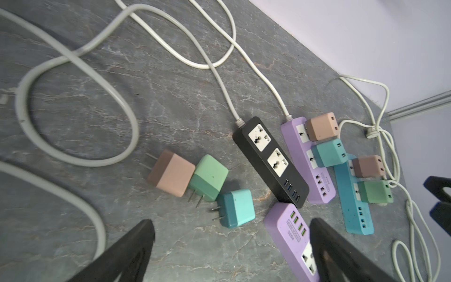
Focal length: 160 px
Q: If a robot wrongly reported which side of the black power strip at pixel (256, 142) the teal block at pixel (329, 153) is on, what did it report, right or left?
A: Left.
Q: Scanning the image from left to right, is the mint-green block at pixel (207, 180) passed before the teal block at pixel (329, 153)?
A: Yes.
